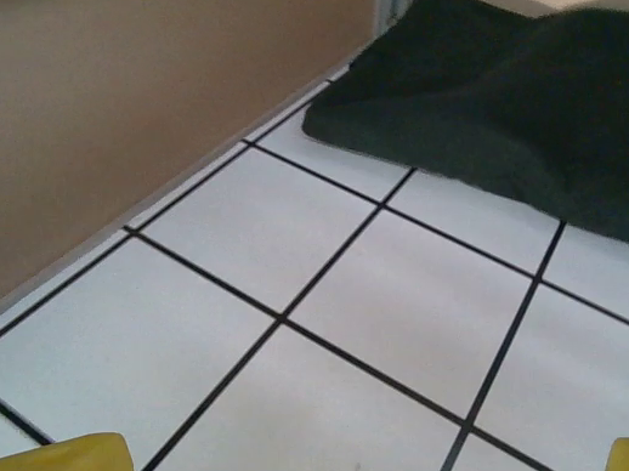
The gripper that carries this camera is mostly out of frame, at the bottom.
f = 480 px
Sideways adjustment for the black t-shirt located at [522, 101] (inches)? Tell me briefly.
Close to 3.9 inches to the right.
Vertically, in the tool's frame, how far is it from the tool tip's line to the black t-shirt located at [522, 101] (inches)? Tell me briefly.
About 1.7 inches up.
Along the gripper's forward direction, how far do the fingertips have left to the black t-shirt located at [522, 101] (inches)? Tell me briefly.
9.9 inches.
